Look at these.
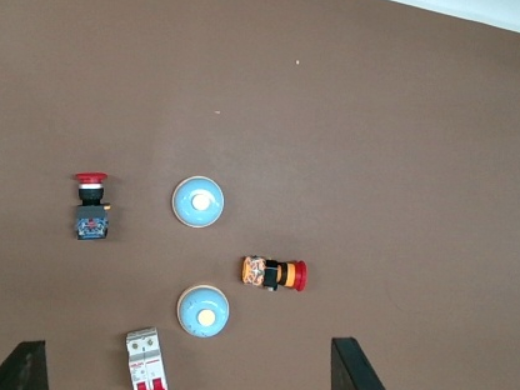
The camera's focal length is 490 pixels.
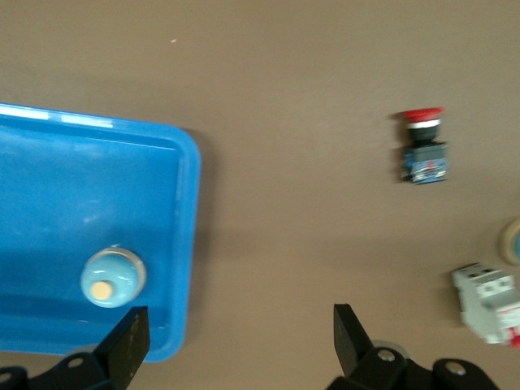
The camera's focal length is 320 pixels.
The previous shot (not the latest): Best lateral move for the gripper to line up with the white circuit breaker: left.
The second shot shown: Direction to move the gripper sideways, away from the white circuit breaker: left.
